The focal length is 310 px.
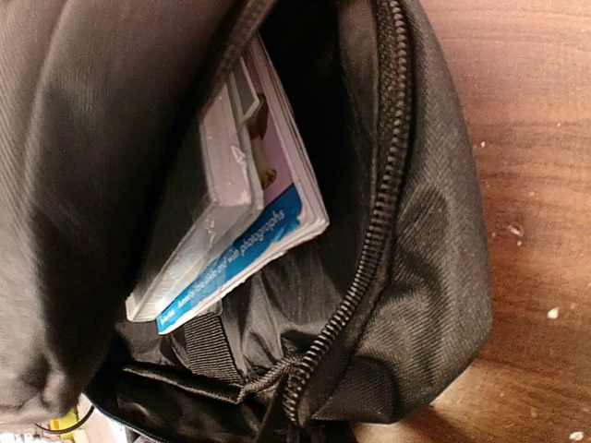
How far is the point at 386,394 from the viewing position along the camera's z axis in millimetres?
90

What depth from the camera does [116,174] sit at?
0.257 feet

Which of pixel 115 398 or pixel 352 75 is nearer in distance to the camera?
pixel 352 75

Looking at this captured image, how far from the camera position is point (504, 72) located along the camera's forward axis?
8.3cm

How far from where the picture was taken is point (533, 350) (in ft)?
0.229

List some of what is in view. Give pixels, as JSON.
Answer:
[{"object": "zip", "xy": [369, 240]}, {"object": "book", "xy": [240, 221]}, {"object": "black pull cord", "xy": [268, 374]}]

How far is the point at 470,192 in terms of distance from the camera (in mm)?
80

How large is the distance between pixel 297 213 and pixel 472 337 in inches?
2.60

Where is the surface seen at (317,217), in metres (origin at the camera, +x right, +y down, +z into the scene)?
(0.005, -0.001, 0.092)

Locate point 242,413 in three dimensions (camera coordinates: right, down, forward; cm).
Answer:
(-3.1, 10.3, 14.3)

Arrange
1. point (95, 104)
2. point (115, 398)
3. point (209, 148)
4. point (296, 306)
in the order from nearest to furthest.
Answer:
point (95, 104) < point (209, 148) < point (296, 306) < point (115, 398)

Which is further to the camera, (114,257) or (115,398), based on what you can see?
(115,398)

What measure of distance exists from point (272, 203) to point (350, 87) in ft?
0.166

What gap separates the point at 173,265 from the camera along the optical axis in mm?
112

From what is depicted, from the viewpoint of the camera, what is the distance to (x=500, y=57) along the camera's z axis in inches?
3.30

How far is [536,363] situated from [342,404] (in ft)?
0.206

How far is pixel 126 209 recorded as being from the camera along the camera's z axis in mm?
86
